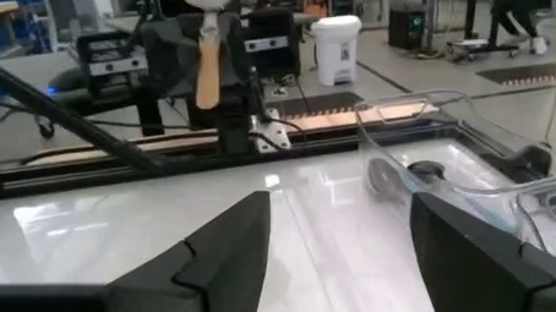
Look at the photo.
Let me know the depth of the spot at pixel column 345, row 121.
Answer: Maybe 0.714 m.
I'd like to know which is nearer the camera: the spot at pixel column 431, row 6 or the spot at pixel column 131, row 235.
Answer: Should be the spot at pixel column 131, row 235.
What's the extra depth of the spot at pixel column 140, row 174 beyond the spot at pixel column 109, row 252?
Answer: About 0.143 m further away.
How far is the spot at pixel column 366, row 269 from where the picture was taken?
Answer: Around 0.406 m.
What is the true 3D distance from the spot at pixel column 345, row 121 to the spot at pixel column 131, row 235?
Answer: It's about 0.405 m.
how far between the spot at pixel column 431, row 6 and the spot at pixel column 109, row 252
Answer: Close to 4.931 m.
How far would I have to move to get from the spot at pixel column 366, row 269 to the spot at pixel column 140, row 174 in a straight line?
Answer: Straight line: 0.367 m.
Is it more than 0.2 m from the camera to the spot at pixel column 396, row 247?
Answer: Yes
